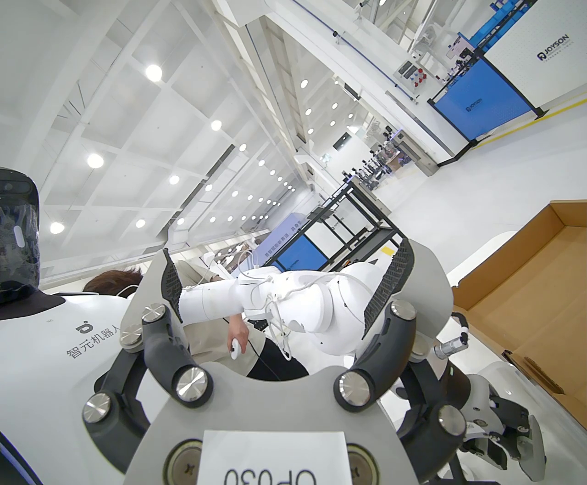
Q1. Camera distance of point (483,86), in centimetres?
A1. 258.7 cm

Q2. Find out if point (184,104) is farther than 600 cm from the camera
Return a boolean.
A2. false

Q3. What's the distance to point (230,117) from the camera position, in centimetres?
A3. 416.7 cm

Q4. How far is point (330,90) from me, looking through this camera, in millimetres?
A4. 4945 mm

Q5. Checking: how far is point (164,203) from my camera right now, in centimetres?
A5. 449.0 cm

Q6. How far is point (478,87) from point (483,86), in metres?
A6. 0.066 m

